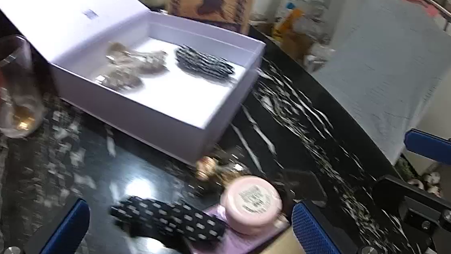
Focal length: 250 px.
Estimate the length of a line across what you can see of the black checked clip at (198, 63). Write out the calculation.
Physical size ≈ 9.3 cm
Edges: (175, 55), (232, 75)
Size in pixels = √((232 − 175)² + (75 − 55)²) = 60 px
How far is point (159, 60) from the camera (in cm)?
35.8
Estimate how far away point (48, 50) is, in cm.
28.5
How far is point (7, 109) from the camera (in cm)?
23.2
